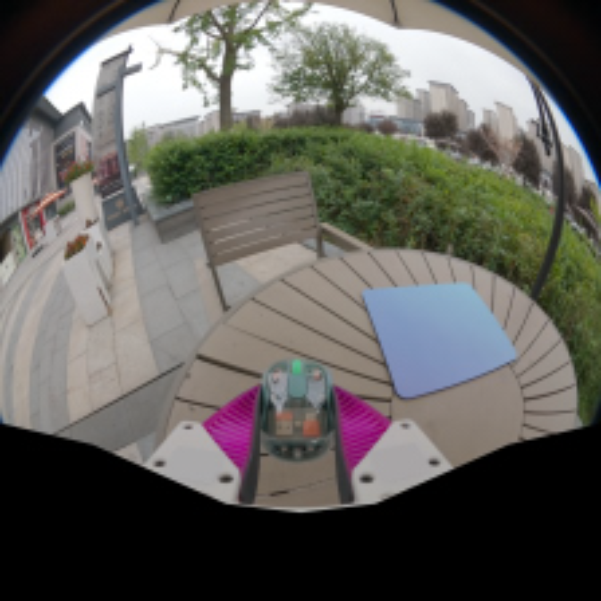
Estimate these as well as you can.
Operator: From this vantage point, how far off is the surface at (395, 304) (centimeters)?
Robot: Approx. 37.6 cm.
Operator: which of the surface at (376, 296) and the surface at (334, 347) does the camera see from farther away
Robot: The surface at (376, 296).
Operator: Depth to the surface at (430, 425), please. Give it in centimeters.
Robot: Approx. 21.8 cm.
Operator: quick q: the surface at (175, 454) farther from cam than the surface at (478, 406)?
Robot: Nope.
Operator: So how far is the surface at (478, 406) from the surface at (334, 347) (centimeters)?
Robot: Approx. 23.3 cm.
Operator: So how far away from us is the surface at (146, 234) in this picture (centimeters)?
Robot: Approx. 283.8 cm.
